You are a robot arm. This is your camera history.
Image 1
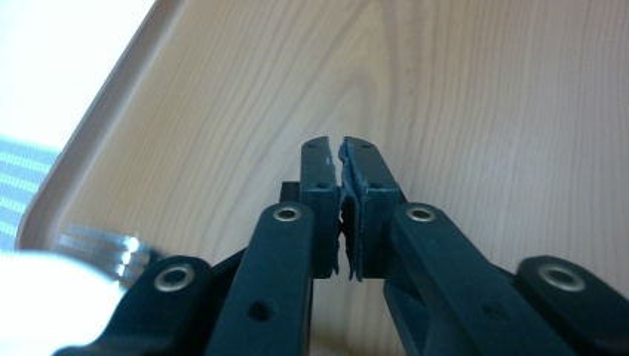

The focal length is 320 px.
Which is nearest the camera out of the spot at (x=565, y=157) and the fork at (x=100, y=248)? the spot at (x=565, y=157)
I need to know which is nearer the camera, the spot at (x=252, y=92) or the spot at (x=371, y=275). the spot at (x=371, y=275)
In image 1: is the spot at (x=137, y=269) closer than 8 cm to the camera no
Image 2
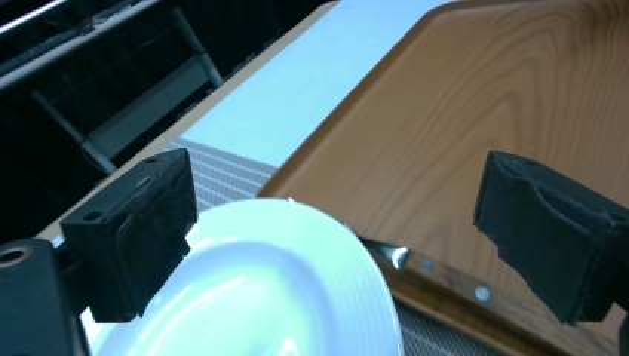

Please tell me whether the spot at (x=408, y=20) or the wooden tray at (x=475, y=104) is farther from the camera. the spot at (x=408, y=20)
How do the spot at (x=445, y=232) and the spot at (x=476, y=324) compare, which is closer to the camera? the spot at (x=476, y=324)
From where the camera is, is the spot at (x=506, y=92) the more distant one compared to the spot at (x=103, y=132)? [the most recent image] no
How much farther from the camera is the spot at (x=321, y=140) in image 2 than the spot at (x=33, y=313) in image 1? 17.5 cm
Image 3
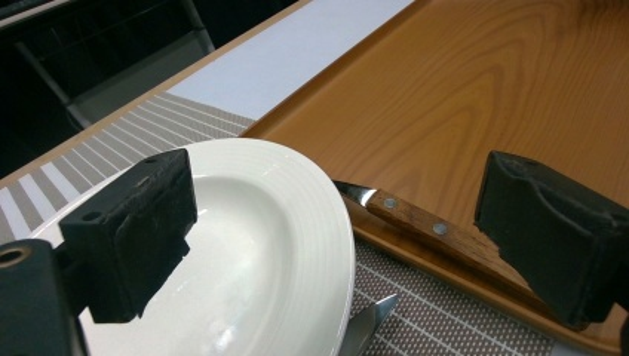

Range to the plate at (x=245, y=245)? 19.1 cm
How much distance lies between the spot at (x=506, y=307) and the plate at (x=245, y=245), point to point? 13.4 cm
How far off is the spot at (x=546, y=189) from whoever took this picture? 7.2 cm
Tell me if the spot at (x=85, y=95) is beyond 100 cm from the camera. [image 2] yes
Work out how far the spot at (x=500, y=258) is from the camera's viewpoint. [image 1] 11.1 cm
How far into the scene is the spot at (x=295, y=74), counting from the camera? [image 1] 16.6 cm
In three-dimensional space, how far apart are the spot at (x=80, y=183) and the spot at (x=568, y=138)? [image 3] 39.3 cm
